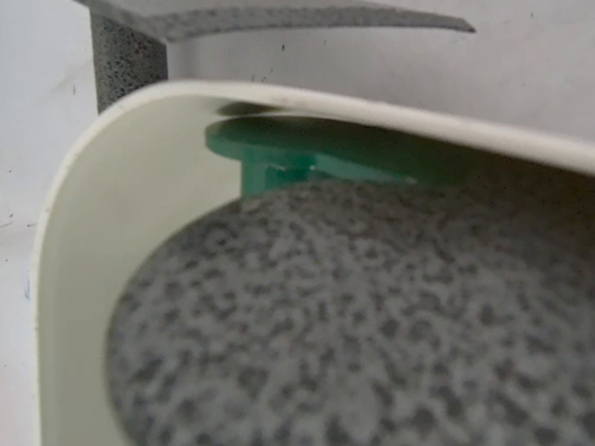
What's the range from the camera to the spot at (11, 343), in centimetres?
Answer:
About 30.2 cm.
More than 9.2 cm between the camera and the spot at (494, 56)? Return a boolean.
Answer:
true
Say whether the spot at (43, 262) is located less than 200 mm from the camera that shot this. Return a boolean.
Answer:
true
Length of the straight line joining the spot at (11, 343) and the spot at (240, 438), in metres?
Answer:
They're about 0.270 m apart.
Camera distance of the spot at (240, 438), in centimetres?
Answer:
Around 7.3 cm.
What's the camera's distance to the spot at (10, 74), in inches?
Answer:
10.1 in or so.
